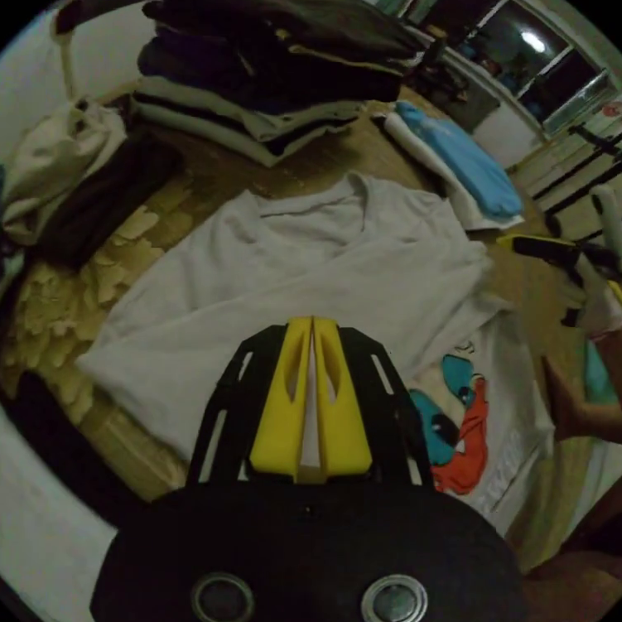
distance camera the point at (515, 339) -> 36.0 centimeters
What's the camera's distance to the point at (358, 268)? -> 29.0 centimeters
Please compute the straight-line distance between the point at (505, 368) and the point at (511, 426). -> 11.4 centimeters
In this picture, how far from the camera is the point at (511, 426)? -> 30.3 centimeters
